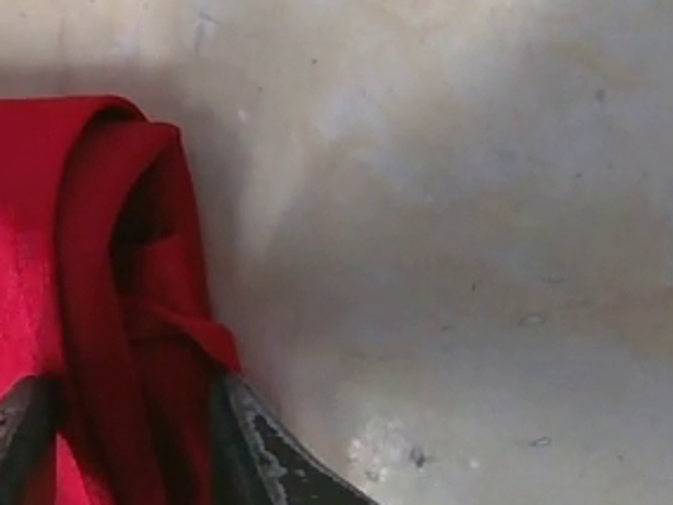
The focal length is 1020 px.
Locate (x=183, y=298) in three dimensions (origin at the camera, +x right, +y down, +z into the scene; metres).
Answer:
(-0.023, 0.007, 0.147)

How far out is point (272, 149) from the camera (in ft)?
0.46

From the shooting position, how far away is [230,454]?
0.11 m

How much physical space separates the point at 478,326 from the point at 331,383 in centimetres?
2.6

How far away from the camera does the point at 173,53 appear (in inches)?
5.60

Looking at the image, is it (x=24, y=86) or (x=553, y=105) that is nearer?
(x=553, y=105)

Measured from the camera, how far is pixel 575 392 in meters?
0.13

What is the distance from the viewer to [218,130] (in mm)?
143

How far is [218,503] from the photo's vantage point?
0.12 m

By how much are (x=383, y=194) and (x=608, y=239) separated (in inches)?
1.10

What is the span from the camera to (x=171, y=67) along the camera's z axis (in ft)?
0.47

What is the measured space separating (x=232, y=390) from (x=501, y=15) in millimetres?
56

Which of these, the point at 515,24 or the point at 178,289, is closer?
the point at 515,24

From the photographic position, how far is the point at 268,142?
0.14 meters

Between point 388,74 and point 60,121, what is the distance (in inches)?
1.80

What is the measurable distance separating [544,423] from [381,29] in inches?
2.14

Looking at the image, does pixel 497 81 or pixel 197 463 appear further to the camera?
pixel 197 463

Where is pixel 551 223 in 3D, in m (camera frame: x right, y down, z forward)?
(0.025, -0.003, 0.127)

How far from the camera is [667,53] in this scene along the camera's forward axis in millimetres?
114

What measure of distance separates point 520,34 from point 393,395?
54mm

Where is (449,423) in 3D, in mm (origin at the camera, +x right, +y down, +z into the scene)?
(15, 23, 144)
